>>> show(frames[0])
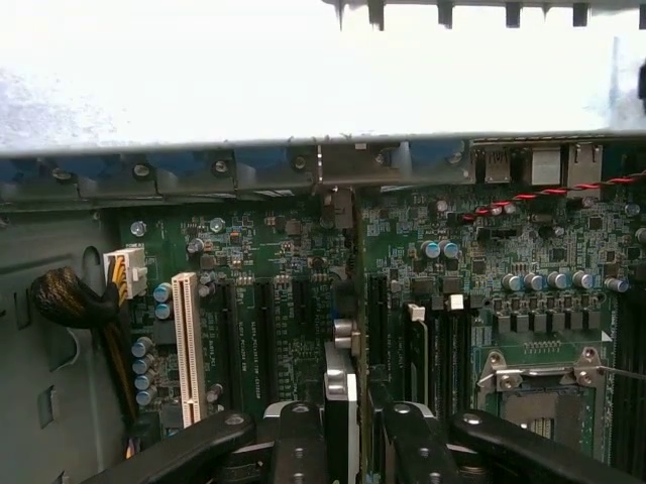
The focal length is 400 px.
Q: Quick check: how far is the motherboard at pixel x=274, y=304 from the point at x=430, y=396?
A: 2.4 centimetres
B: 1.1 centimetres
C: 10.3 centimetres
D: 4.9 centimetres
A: C
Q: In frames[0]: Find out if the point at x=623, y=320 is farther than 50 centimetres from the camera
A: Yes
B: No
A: B
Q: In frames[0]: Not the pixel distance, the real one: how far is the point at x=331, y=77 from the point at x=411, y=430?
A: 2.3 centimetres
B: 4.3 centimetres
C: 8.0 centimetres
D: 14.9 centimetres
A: C
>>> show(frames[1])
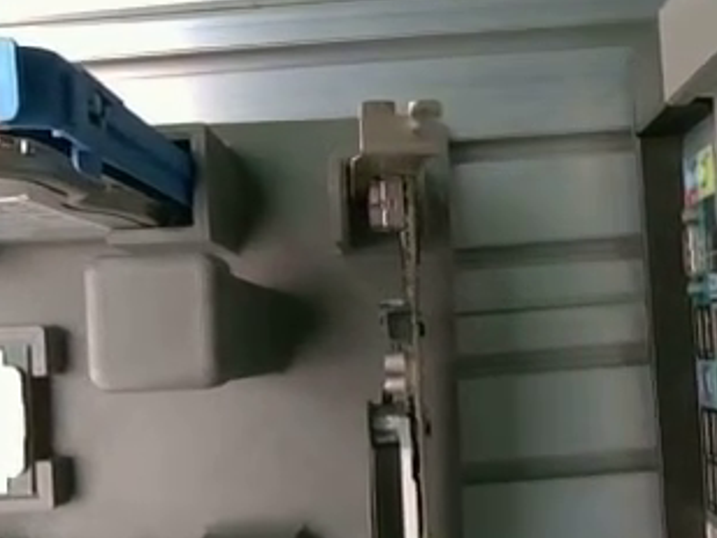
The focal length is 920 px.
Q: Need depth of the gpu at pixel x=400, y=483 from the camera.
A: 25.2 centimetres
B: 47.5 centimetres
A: A
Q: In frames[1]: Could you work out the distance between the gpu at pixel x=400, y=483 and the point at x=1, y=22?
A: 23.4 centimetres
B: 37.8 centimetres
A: A
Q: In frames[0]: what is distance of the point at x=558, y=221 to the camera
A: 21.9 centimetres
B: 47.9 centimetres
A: A
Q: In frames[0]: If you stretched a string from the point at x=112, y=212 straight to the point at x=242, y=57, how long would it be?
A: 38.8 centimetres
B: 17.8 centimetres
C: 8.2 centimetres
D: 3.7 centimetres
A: B
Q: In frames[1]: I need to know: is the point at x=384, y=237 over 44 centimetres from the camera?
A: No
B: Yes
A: A
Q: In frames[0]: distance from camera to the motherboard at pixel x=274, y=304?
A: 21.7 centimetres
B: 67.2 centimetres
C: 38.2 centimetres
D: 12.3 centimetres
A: A
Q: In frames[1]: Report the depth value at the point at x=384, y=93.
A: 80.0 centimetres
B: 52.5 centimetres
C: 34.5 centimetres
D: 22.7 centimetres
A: C
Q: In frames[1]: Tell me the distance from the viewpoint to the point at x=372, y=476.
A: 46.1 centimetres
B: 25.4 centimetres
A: B
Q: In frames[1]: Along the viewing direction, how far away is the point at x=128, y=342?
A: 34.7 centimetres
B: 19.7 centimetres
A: B
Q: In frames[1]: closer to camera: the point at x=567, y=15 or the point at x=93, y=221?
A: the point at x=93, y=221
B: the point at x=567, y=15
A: A
